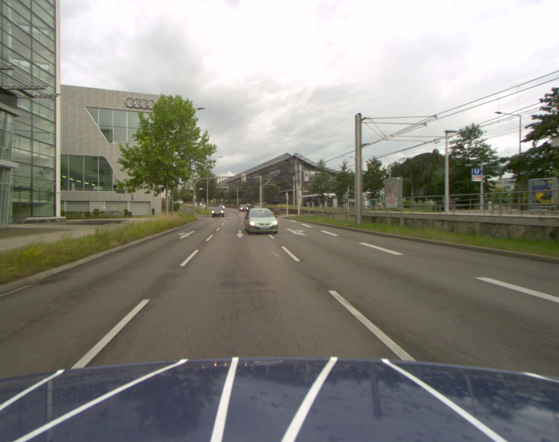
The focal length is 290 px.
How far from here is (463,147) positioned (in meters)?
41.1

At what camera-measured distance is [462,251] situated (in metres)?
10.9

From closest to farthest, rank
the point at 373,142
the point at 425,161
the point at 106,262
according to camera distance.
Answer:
the point at 106,262 → the point at 373,142 → the point at 425,161

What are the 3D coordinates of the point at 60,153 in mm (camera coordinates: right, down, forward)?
(-22110, -6781, 26028)

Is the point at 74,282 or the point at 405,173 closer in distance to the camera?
the point at 74,282

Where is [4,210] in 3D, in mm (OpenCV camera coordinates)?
(-18351, -634, 16807)

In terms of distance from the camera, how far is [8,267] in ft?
20.0

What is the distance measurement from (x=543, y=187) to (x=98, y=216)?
135ft

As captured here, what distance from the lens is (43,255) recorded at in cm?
745

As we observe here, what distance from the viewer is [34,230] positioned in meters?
15.8

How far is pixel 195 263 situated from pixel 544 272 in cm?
884

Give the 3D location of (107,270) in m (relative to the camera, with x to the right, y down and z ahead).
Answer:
(-4.99, 1.45, 7.79)

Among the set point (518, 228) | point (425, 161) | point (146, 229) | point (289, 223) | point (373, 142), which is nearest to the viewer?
point (518, 228)

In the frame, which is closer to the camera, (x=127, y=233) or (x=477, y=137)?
(x=127, y=233)

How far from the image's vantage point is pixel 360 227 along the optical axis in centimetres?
1896

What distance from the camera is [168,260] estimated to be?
929 cm

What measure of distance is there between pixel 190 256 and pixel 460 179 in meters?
40.2

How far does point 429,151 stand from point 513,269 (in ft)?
165

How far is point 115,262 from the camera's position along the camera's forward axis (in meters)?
8.95

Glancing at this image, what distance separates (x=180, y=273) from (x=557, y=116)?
39.4m

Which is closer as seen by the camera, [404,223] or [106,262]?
[106,262]

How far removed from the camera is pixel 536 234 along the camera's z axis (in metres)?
11.4

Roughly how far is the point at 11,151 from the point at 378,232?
77.5 feet
